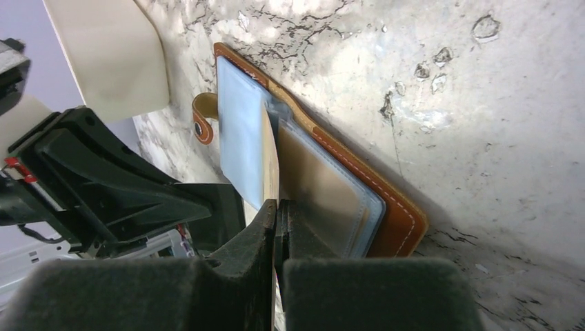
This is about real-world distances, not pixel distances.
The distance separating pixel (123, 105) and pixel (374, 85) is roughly 11.2 inches.
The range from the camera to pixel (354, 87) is 4.3 inches.
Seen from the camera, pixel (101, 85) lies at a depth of 10.7 inches.
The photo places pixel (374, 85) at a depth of 4.0 inches.
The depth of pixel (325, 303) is 1.2 inches.
